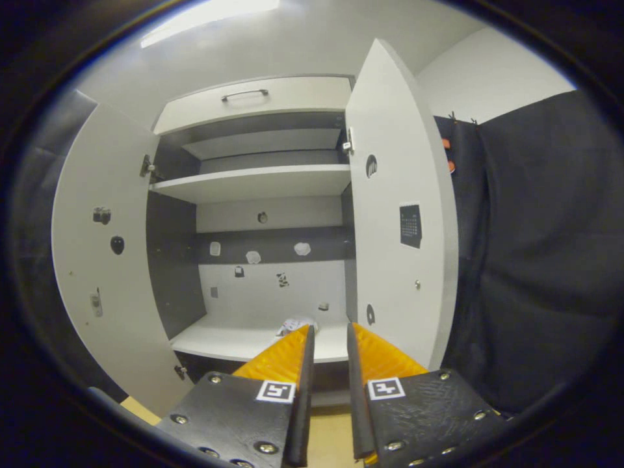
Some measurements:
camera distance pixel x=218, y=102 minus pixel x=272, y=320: -27.3 centimeters
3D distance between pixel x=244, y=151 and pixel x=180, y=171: 22.9 centimeters
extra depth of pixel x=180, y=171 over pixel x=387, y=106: 35.3 centimeters
